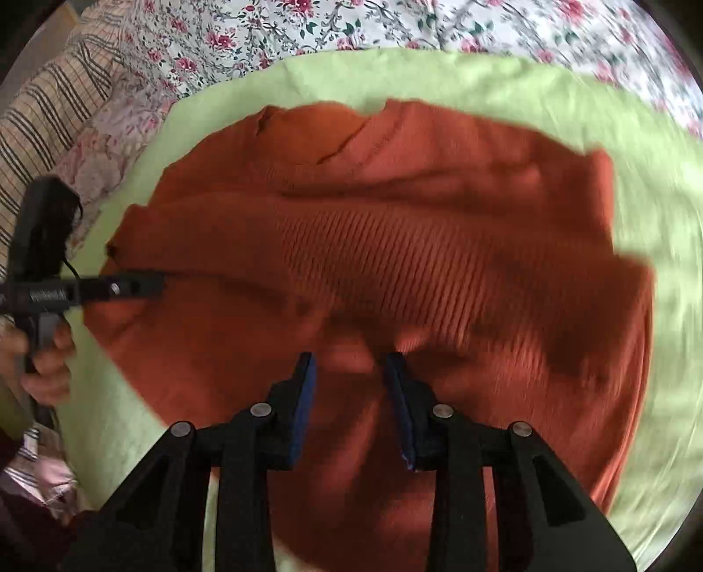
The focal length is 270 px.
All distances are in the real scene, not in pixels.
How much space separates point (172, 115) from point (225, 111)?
22.5cm

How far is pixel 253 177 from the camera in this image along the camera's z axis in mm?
206

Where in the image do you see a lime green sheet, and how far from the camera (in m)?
(483, 83), 0.153 m

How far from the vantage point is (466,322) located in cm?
10.8

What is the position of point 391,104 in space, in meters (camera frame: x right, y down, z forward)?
(0.031, -0.136, 0.163)

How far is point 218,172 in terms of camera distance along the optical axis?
8.86 inches

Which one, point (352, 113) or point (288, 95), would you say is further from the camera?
point (288, 95)

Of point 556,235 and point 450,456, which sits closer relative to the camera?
point 450,456

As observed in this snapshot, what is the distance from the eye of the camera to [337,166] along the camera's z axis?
0.17 m

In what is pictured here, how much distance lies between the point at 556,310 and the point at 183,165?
1.185ft

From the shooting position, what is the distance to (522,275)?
102mm

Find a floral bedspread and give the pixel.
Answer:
(351, 26)

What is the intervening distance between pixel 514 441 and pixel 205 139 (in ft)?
1.16

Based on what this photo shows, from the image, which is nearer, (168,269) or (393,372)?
(393,372)

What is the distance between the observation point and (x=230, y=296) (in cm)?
16.7

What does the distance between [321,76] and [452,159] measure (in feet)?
0.61

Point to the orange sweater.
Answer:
(395,273)

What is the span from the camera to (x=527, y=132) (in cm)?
12.2

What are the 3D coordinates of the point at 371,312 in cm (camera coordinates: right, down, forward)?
(1.1, 1.0, 12.9)

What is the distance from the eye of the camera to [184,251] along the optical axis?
0.17 metres
